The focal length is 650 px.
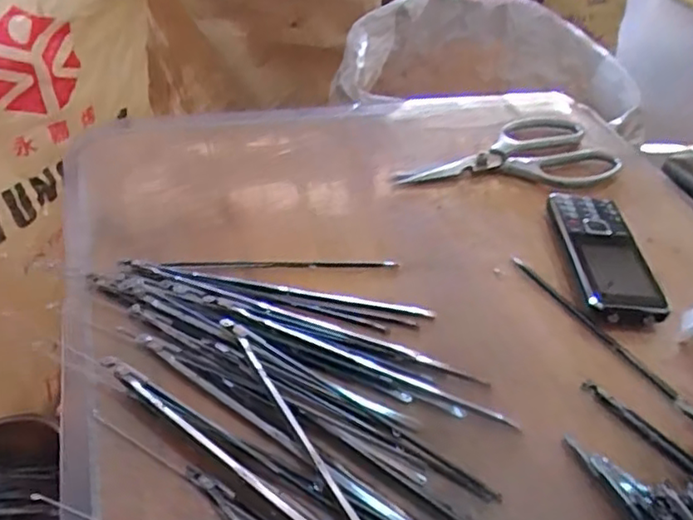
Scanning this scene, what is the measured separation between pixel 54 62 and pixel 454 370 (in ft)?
1.820

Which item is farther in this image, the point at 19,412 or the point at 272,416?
the point at 19,412

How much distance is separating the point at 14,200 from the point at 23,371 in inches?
11.69

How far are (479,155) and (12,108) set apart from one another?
486 mm

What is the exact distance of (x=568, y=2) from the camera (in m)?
1.747

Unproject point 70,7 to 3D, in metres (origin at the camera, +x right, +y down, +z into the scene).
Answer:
(-0.288, -0.263, 0.677)

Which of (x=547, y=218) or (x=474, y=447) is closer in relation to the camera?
(x=474, y=447)

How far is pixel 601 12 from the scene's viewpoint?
186.5 centimetres

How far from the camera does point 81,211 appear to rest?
0.442m

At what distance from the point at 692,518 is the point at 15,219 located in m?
0.689

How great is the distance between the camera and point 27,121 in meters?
0.689

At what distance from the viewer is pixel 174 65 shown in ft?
2.987

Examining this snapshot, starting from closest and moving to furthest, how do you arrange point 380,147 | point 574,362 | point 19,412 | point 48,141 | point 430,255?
point 574,362
point 430,255
point 380,147
point 48,141
point 19,412

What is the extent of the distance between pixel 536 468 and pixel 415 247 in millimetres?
170

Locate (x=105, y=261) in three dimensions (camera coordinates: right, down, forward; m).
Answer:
(-0.149, 0.001, 0.403)

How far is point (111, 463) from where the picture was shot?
0.313 metres

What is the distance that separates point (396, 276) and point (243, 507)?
18.3 centimetres

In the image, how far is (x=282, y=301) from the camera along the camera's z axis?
1.293 feet

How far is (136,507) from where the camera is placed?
0.296 metres

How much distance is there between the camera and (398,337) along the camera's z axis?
15.35 inches

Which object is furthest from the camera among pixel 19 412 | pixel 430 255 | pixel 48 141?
pixel 19 412

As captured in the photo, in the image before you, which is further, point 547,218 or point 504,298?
point 547,218

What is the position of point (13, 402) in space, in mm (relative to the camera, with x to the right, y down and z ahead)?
(-470, 201, 917)
